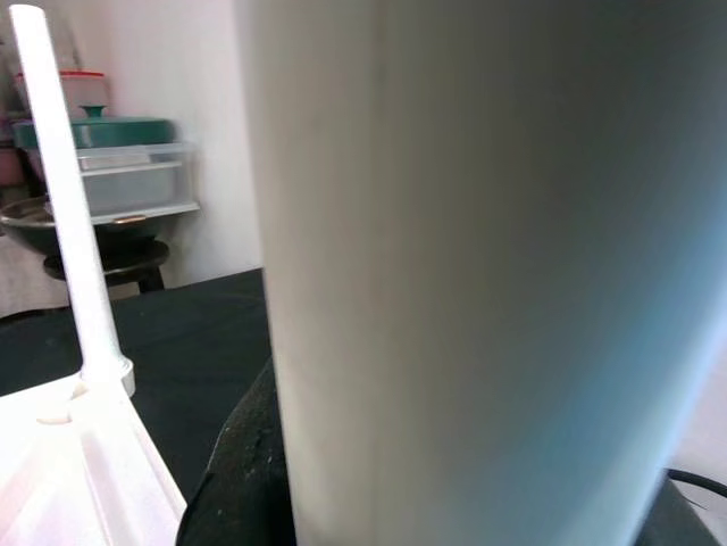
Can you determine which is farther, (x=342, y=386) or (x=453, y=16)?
(x=342, y=386)

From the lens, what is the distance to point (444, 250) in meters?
0.055

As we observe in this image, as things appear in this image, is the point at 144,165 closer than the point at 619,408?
No

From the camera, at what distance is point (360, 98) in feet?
0.164

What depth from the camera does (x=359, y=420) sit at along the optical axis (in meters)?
0.065

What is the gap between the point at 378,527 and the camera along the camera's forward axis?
0.068m

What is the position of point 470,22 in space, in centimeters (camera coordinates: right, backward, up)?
(1.0, -4.4, 2.4)

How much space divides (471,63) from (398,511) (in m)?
0.060

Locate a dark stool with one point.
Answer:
[107, 261]

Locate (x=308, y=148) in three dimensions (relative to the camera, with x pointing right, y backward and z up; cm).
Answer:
(-0.7, -5.5, 1.5)

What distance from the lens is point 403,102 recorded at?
49mm

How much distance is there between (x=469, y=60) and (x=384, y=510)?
2.37 inches

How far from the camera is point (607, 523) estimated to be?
7.0 cm

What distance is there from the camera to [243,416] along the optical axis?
0.248 ft

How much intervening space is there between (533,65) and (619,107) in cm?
1.0

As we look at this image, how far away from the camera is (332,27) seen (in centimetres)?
4.6

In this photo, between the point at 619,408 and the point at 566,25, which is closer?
the point at 566,25

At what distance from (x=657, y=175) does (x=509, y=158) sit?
0.059ft
